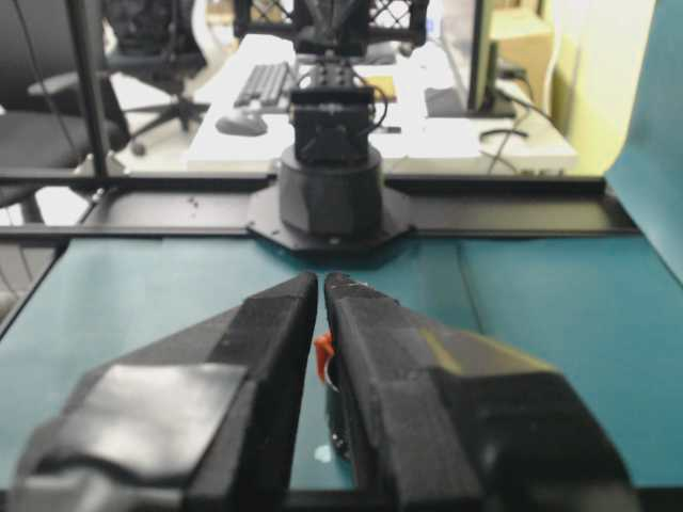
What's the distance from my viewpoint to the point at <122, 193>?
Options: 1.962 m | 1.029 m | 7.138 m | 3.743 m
1.029 m

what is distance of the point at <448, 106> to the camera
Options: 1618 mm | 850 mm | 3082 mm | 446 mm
1618 mm

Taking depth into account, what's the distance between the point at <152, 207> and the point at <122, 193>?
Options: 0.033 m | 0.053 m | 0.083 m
0.083 m

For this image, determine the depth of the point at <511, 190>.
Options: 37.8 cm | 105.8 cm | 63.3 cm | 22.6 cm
105.8 cm

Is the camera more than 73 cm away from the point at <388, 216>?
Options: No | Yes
Yes

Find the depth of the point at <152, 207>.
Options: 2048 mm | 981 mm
981 mm

